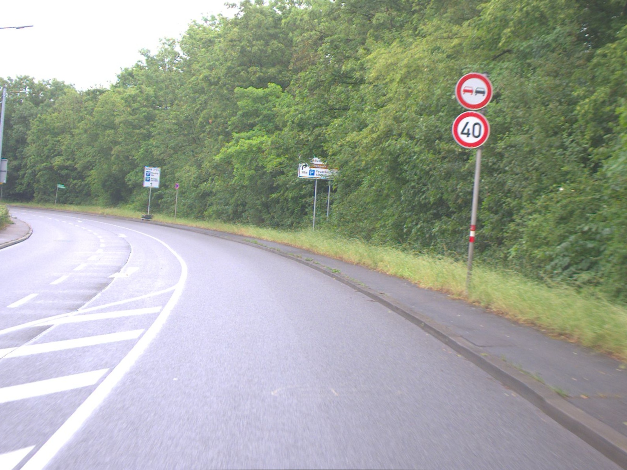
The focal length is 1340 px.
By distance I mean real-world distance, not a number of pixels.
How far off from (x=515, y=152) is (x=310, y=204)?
3832cm

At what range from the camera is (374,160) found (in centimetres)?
4375

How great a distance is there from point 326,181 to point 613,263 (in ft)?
135

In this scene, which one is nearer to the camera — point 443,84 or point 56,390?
point 56,390

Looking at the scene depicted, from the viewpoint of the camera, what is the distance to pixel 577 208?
2285cm

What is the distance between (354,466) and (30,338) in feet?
26.4

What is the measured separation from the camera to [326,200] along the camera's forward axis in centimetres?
6121

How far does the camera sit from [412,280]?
27356 millimetres

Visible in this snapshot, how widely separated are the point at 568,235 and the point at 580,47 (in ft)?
31.2

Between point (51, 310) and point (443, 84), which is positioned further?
point (443, 84)

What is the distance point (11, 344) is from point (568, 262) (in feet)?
35.1

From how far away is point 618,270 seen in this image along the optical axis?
1960 cm

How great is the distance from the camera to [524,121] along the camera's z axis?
2637cm

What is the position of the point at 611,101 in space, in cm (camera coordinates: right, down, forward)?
(541, -241, 2444)

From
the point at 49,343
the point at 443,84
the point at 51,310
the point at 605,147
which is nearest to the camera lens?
the point at 49,343

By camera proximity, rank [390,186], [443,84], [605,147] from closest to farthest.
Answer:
[605,147] < [443,84] < [390,186]

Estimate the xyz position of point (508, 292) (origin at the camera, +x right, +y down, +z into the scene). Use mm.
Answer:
(2798, 816, 19232)

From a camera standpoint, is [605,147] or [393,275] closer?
[605,147]

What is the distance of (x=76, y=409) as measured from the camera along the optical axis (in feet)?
33.2

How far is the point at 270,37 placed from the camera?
77.4 meters

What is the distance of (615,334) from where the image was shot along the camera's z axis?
1358 cm

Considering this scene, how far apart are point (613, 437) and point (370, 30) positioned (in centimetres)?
4179

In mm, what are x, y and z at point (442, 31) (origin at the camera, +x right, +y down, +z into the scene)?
(3856, -6062, 40218)
